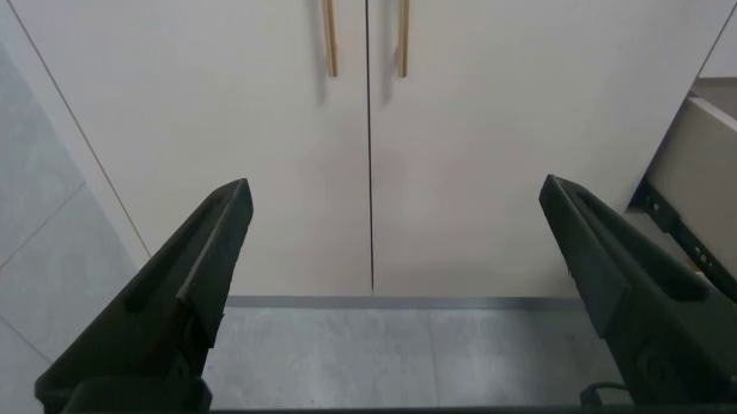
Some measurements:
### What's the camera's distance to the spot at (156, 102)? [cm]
53.7

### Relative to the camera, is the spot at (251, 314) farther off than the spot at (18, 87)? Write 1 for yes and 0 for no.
1

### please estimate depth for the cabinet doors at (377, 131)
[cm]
56.3

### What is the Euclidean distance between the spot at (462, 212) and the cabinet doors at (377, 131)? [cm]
21.0

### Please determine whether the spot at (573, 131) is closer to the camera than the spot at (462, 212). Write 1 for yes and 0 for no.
1

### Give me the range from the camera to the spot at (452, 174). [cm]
61.0

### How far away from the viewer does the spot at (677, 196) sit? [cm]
55.4

